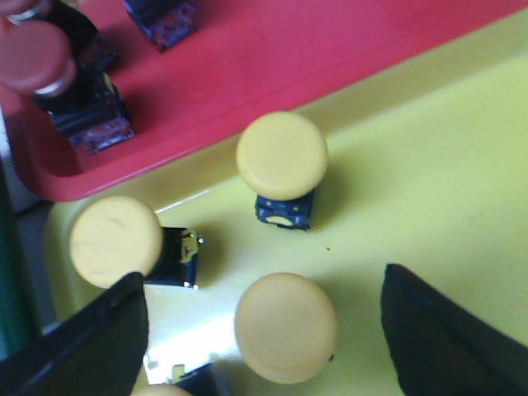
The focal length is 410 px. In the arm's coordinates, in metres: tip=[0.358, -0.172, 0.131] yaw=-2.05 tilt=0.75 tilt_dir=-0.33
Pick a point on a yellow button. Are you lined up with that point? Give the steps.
Yellow button: pixel (285, 327)
Going straight down, the gripper lands at: (284, 311)
Gap right in the image: about 0.000 m
Gap up in the image: about -0.006 m
Image right, in the arm's axes = (cos(yaw), sin(yaw)) = (cos(-2.05), sin(-2.05)) = (-0.461, -0.887)
Image up, in the arm's axes = (-sin(yaw), cos(yaw)) = (0.887, -0.461)
Move = gap right * image right + gap up * image up = 0.000 * (-0.461, -0.887) + (-0.006) * (0.887, -0.461) = (-0.005, 0.003) m
New position = tip + move = (0.358, -0.172) + (-0.005, 0.003) = (0.353, -0.169) m
Length of the move = sqrt((-0.005)^2 + 0.003^2) = 0.006 m
Lined up (within 0.02 m)? 0.006 < 0.02, so yes
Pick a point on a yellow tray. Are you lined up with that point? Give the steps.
Yellow tray: pixel (445, 165)
Going straight down, the gripper lands at: (284, 311)
Gap right in the image: about 0.089 m
Gap up in the image: about 0.085 m
Image right, in the arm's axes = (cos(yaw), sin(yaw)) = (cos(-2.05), sin(-2.05)) = (-0.461, -0.887)
Image up, in the arm's axes = (-sin(yaw), cos(yaw)) = (0.887, -0.461)
Move = gap right * image right + gap up * image up = 0.089 * (-0.461, -0.887) + 0.085 * (0.887, -0.461) = (0.034, -0.118) m
New position = tip + move = (0.358, -0.172) + (0.034, -0.118) = (0.392, -0.290) m
Length of the move = sqrt(0.034^2 + (-0.118)^2) = 0.123 m
Lined up (within 0.02 m)? 0.123 >= 0.02, so no
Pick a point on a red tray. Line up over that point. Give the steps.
Red tray: pixel (272, 58)
Going straight down, the gripper lands at: (284, 311)
Gap right in the image: about -0.009 m
Gap up in the image: about 0.167 m
Image right, in the arm's axes = (cos(yaw), sin(yaw)) = (cos(-2.05), sin(-2.05)) = (-0.461, -0.887)
Image up, in the arm's axes = (-sin(yaw), cos(yaw)) = (0.887, -0.461)
Move = gap right * image right + gap up * image up = -0.009 * (-0.461, -0.887) + 0.167 * (0.887, -0.461) = (0.152, -0.069) m
New position = tip + move = (0.358, -0.172) + (0.152, -0.069) = (0.510, -0.241) m
Length of the move = sqrt(0.152^2 + (-0.069)^2) = 0.167 m
Already lined up (within 0.02 m)? 0.167 >= 0.02, so no
